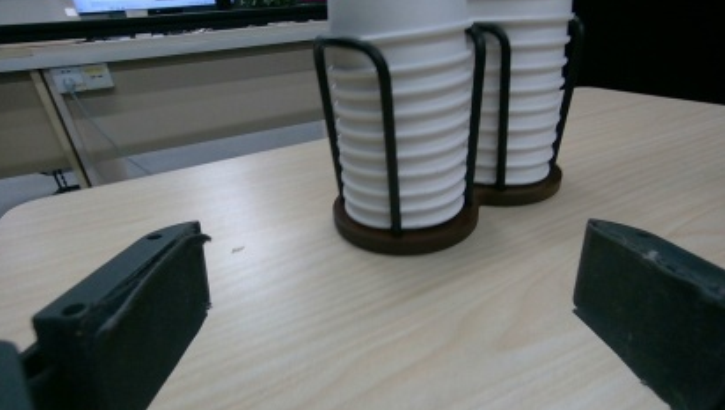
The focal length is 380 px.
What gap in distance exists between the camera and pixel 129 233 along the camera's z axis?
29.4 cm

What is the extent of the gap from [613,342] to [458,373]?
96 mm

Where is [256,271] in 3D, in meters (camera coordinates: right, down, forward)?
(-0.067, 0.042, 0.239)

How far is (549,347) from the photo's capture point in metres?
0.173

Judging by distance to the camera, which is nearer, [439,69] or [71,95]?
[439,69]

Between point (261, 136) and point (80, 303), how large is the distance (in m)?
1.657

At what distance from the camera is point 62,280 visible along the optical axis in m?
0.243

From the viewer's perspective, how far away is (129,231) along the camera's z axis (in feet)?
0.972

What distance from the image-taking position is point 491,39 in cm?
25.0

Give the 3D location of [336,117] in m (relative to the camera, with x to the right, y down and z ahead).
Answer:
(-0.017, -0.058, 0.252)

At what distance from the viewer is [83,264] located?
0.258 meters

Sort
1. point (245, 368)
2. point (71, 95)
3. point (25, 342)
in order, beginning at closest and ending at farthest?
point (245, 368) → point (25, 342) → point (71, 95)

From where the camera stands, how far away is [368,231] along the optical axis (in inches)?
9.91

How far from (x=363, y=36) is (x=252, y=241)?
0.157 m

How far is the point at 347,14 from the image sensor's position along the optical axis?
0.200m

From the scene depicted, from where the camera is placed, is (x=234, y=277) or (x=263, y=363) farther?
(x=234, y=277)

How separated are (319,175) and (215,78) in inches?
50.92

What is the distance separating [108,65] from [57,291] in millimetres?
1374

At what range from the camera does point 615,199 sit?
29.0 centimetres

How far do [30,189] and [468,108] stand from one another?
2080 millimetres

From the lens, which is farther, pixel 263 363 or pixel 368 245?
pixel 368 245

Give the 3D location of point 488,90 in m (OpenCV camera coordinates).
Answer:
(0.088, -0.080, 0.266)

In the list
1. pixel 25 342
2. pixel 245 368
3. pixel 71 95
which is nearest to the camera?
pixel 245 368
